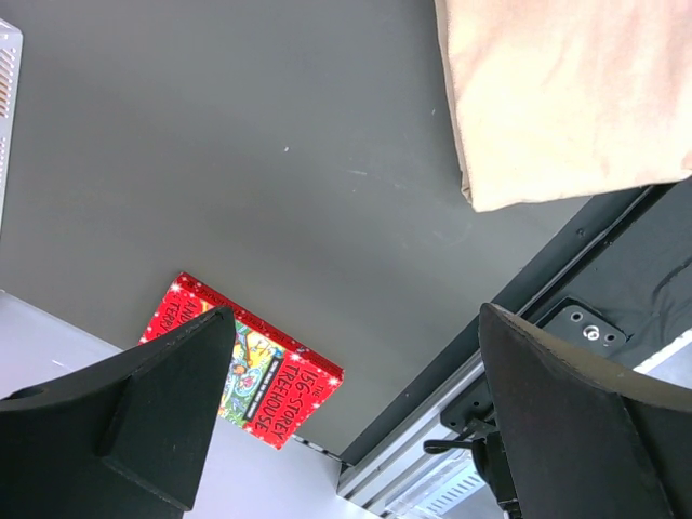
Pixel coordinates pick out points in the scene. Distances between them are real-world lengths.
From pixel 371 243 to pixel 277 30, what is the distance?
0.183 metres

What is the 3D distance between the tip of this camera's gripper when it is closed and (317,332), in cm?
29.5

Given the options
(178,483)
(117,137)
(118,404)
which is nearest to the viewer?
(118,404)

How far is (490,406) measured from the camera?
0.448 m

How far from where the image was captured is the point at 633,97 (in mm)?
260

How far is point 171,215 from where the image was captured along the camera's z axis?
1.280 feet

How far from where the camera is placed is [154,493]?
0.092 m

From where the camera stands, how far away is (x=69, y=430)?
2.57 inches

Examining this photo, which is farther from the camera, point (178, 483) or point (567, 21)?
point (567, 21)

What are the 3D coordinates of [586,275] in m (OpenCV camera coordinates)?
(0.204, 0.013, 0.363)

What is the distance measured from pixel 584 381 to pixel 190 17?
342 millimetres

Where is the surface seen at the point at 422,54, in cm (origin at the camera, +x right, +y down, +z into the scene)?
(5.0, -14.6, 29.7)

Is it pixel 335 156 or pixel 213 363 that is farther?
pixel 335 156

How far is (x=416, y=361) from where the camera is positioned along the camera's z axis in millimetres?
439

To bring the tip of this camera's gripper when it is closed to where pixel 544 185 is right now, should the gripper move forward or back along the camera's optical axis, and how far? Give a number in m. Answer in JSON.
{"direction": "forward", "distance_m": 0.143}

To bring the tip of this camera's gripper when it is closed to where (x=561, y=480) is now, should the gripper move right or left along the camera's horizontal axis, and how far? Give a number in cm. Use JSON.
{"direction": "right", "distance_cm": 4.3}

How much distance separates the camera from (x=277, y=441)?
1.613 feet

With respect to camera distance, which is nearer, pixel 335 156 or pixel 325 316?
pixel 335 156

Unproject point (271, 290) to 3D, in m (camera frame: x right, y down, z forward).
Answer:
(-0.079, 0.030, 0.418)

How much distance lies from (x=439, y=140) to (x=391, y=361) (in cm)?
23.3

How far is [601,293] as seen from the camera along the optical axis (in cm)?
36.8

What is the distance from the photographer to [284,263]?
0.400 meters

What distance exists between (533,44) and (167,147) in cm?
28.9

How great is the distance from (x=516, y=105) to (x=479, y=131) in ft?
0.089

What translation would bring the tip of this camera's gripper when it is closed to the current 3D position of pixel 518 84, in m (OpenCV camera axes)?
(0.104, -0.129, 0.114)

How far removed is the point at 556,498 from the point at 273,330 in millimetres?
368

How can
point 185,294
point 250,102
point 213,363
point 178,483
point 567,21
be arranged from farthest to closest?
point 185,294, point 250,102, point 567,21, point 213,363, point 178,483
